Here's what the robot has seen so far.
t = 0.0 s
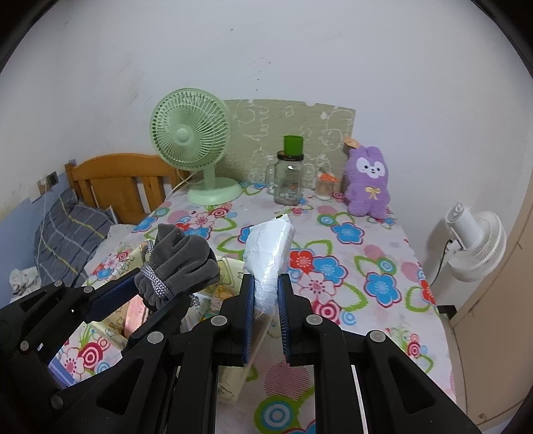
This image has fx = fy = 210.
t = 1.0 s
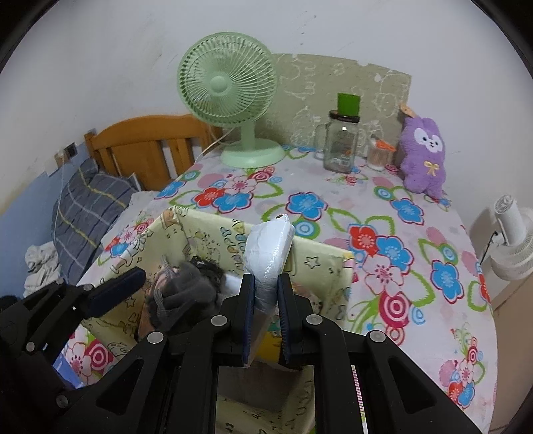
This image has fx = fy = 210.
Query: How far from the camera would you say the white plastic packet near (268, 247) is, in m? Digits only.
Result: 0.124
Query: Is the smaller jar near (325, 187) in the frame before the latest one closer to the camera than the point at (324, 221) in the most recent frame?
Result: No.
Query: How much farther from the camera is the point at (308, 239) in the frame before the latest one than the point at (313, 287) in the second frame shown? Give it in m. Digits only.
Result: 0.246
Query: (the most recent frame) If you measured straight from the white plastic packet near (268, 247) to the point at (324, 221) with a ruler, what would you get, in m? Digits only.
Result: 0.229
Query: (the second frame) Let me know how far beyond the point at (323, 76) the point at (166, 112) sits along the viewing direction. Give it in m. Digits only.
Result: 0.194
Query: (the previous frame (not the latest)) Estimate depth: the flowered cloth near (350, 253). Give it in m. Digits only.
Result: 0.401
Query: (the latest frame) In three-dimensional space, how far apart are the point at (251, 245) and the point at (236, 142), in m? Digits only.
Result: 0.501
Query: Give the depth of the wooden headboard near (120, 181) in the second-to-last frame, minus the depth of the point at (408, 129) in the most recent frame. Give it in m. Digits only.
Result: 0.386
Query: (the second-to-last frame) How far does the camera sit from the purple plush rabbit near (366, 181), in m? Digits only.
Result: 0.497
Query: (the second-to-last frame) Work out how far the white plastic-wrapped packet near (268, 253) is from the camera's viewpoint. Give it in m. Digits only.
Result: 0.121
